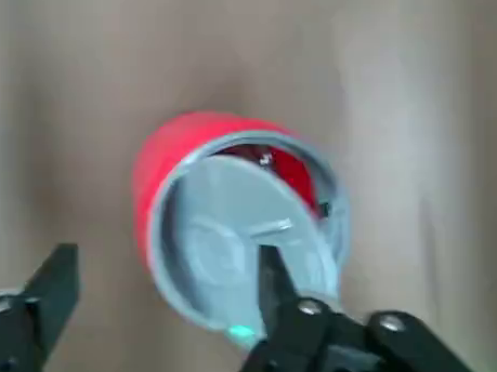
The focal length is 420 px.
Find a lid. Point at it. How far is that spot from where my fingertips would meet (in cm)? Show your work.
Where the fingertips would meet: pixel (169, 260), depth: about 15.6 cm
Lid: pixel (229, 204), depth: about 32.8 cm
Forward = object depth - fingertip depth = 32.8 - 15.6 = 17.2 cm
Right of the fingertips: about 3.8 cm
Down from the fingertips: about 1.3 cm
Total distance = sqrt(forward^2 + right^2 + down^2) = sqrt(17.2^2 + 3.8^2 + 1.3^2) = 17.7 cm
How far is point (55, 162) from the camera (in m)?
0.503
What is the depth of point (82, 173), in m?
0.509
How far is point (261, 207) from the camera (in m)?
0.330
